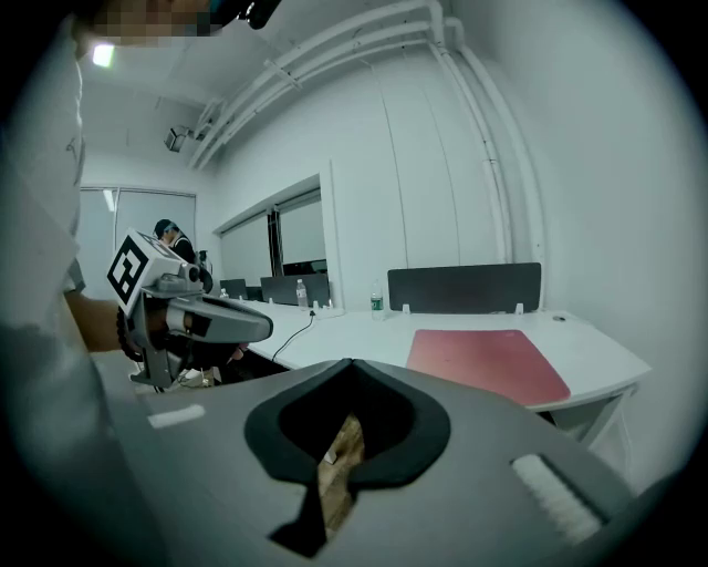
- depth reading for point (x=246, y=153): 157.5 cm.
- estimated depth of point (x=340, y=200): 110.9 cm.
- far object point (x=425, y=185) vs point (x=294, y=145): Point (x=294, y=145).
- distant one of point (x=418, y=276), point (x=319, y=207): Point (x=319, y=207).
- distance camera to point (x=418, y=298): 86.1 cm.
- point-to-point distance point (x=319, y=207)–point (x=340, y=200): 37.9 cm.
